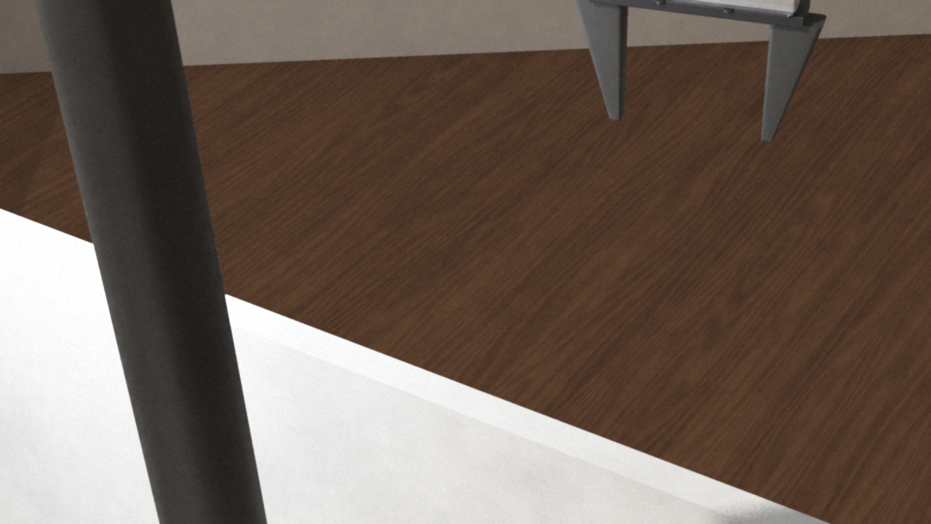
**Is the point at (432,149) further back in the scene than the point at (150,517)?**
yes

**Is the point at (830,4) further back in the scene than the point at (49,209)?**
yes

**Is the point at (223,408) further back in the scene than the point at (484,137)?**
no

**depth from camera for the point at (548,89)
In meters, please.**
3.73

